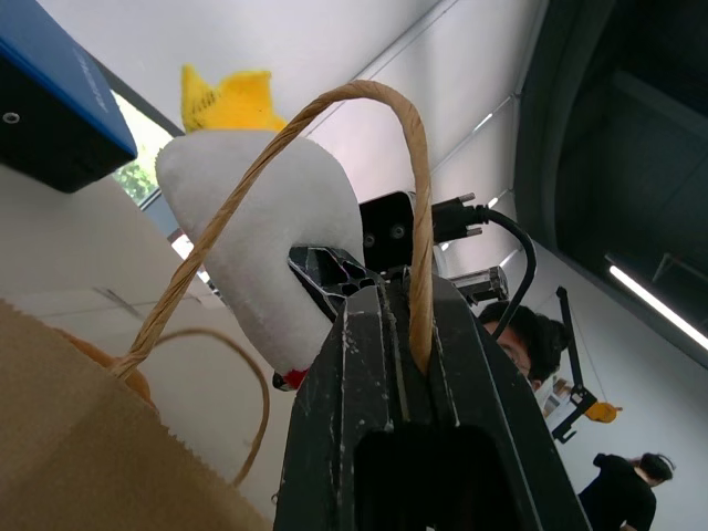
**What distance separates the spot at pixel (460, 303) from the camera in cm? Answer in JSON.**
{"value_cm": 7.4}

**From this vantage point, how far off is the spot at pixel (343, 231) in cm? Answer in JSON.**
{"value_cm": 19.3}

**Say which is nearer to the lens: the spot at pixel (120, 135) or the spot at pixel (544, 334). Answer in JSON.**
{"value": "spot at pixel (120, 135)"}

**Is the spot at pixel (415, 330) less than 3 cm away from where the picture was taken? Answer in JSON.**
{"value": false}

**Checking: how far is the spot at pixel (406, 201) from my camera right now in cm? Answer in JSON.**
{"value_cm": 21.5}

**How far apart, point to point, are the spot at pixel (120, 135) and the spot at pixel (343, 231) in cm? Answer in JSON.**
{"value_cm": 47.5}

**What is the depth value of the spot at pixel (378, 360) in cm? Answer in JSON.**
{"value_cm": 6.4}

